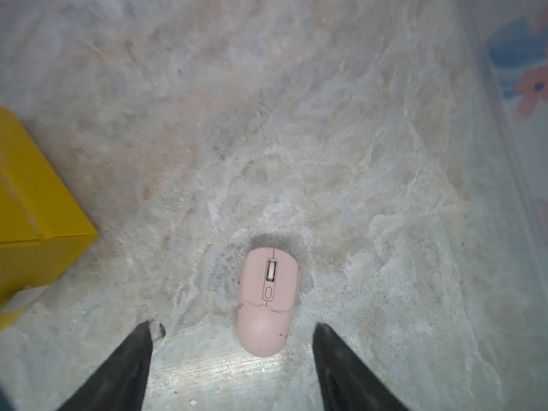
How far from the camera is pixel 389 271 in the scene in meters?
0.263

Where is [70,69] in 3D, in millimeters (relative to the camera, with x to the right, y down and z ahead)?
(-271, -169, 267)

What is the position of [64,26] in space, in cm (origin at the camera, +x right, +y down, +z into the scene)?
(-28.2, -22.6, 27.0)

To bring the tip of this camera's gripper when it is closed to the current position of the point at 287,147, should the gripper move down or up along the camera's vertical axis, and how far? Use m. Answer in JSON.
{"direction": "up", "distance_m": 0.113}

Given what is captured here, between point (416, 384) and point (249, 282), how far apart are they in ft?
0.642

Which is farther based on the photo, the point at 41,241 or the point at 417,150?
the point at 417,150

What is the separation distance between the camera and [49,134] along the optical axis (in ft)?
0.859

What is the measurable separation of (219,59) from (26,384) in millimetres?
453

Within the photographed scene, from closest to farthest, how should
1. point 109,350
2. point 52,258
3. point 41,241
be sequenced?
point 41,241 < point 52,258 < point 109,350

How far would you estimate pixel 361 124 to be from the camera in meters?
0.270

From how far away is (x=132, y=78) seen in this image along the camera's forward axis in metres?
0.268

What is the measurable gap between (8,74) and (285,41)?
0.379 m

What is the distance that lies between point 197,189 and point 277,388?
8.90 inches

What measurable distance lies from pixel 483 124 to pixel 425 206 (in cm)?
9.7

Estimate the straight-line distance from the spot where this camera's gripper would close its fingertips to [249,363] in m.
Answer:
0.199

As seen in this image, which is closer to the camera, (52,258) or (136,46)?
(52,258)

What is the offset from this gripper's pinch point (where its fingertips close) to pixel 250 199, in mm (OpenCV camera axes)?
(-15, -57, 169)

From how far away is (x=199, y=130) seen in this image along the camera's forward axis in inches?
10.47

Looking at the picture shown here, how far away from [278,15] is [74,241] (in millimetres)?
337

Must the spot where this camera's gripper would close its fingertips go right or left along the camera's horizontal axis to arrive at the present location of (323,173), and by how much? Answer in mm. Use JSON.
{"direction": "right", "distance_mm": 65}

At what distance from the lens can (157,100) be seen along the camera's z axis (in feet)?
0.876

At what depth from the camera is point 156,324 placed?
255 mm

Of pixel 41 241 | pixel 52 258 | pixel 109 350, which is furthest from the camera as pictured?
pixel 109 350

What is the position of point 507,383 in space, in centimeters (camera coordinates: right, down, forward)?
(22.2, 16.0, 26.1)

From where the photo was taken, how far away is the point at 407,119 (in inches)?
10.71

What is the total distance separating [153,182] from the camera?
0.262m

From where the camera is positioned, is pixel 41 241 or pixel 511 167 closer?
pixel 41 241
